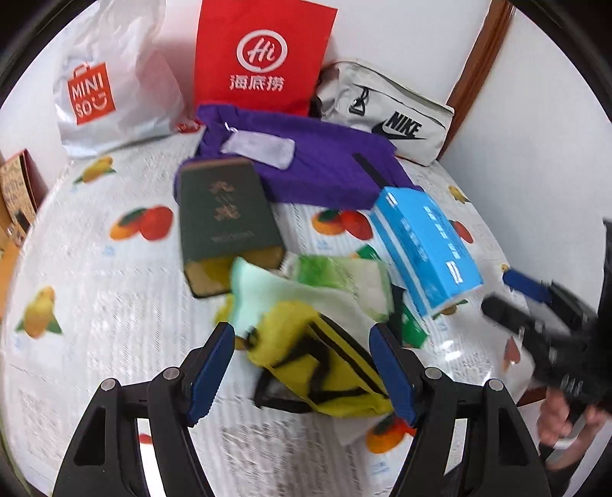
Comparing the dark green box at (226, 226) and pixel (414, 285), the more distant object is pixel (414, 285).
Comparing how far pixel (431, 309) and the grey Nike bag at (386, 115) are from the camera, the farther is the grey Nike bag at (386, 115).
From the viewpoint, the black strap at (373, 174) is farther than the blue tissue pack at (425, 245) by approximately 148 millimetres.
